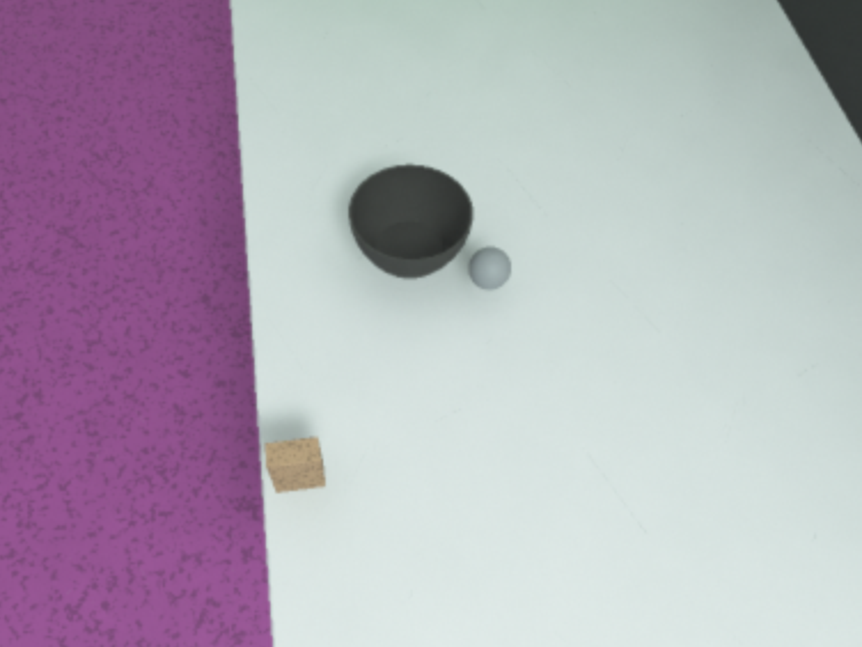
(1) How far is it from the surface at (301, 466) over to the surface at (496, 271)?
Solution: 28 centimeters
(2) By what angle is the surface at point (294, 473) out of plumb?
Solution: 2 degrees
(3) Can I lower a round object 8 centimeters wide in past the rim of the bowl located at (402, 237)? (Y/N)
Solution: Y
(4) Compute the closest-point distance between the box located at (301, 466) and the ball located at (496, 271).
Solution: 24 centimeters
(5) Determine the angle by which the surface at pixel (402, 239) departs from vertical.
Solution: 90 degrees
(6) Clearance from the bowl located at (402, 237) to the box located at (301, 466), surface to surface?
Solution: 19 centimeters
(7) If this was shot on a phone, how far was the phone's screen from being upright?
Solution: 57 degrees
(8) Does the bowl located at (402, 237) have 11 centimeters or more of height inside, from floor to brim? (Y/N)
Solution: N
